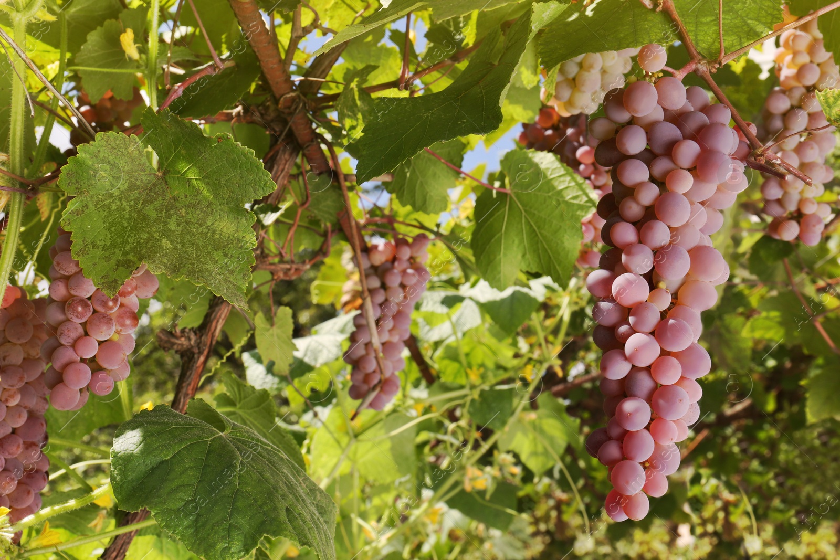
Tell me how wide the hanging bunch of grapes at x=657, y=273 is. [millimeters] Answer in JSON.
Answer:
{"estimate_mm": 73}
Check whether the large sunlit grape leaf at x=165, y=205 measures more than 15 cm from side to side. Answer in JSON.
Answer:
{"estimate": false}
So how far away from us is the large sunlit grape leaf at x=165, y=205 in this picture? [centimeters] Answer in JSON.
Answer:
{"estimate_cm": 42.2}
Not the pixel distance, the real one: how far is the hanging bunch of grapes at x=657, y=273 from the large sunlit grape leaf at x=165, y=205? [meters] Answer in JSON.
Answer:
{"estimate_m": 0.279}
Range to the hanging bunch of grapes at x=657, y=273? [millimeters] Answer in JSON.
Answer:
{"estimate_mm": 396}
